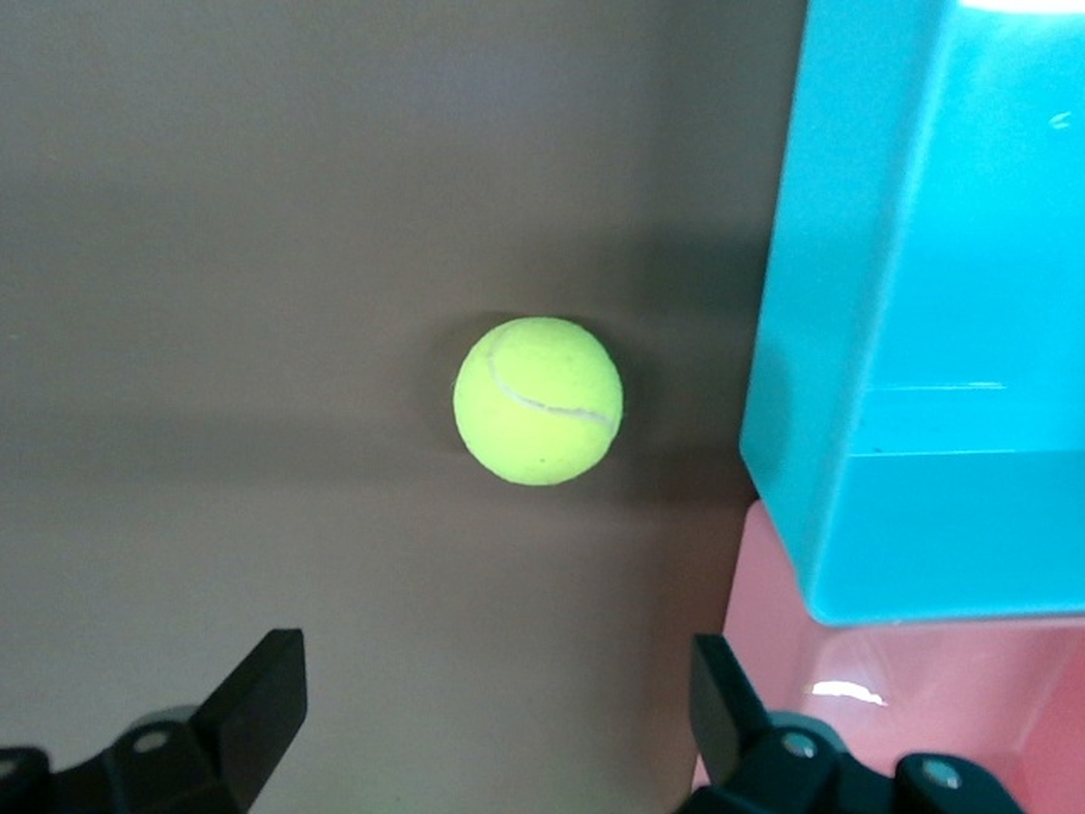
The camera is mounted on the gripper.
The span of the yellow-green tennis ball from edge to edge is 6.8 cm.
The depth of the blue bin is 30.7 cm.
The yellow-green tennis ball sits 24.4 cm from the camera.
